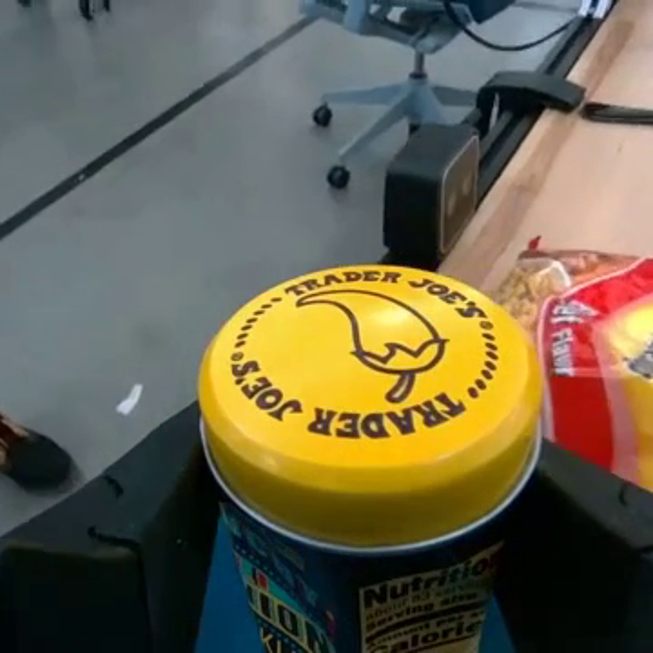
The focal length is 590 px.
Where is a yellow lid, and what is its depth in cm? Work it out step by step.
Pixel: (369, 383)
Edge pixels: (202, 407), (539, 407)
Size in pixels = 539 - 202 = 337 px
Actual size ≈ 4.3 cm
Distance from the camera = focal length × actual size / size in pixels = 590 × 4.3 / 337 = 7.5 cm
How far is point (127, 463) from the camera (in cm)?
7.7
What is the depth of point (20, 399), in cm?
130.8
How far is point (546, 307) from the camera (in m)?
0.19
